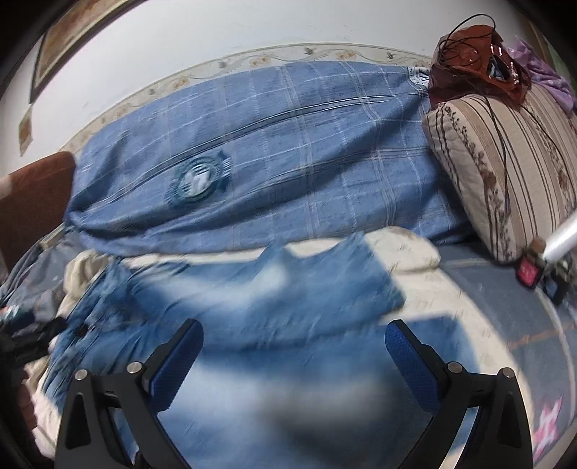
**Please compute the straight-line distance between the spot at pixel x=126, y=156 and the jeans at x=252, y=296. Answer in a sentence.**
In the real scene, the spot at pixel x=126, y=156 and the jeans at x=252, y=296 are separated by 51.9 centimeters, point to point.

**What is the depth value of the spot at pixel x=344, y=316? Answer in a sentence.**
The z-distance from the camera to the spot at pixel x=344, y=316 is 23.2 centimeters.

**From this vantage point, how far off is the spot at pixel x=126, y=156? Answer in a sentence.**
The z-distance from the camera to the spot at pixel x=126, y=156 is 42.0 centimeters.

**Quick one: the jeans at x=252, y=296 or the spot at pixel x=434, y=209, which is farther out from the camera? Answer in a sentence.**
Of the spot at pixel x=434, y=209 and the jeans at x=252, y=296, the more distant from the viewpoint is the spot at pixel x=434, y=209.

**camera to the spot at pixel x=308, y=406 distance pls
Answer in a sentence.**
The spot at pixel x=308, y=406 lies at roughly 16.4 centimeters from the camera.

